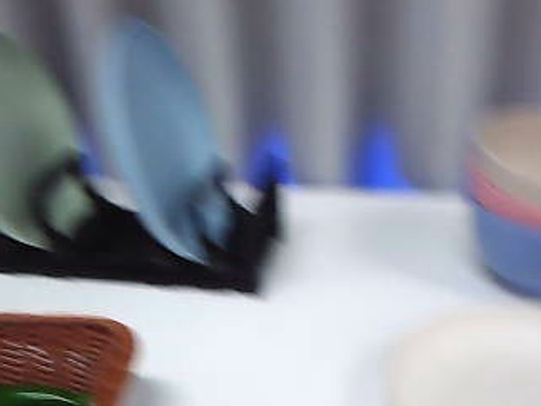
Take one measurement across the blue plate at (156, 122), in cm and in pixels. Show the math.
Physical size: about 18.6 cm
Opposite edges: (117, 30), (206, 254)
Size in the image = sqrt((206 - 117)^2 + (254 - 30)^2) = 241 px
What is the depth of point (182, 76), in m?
0.682
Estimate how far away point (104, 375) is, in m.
0.433
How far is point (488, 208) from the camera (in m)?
0.592
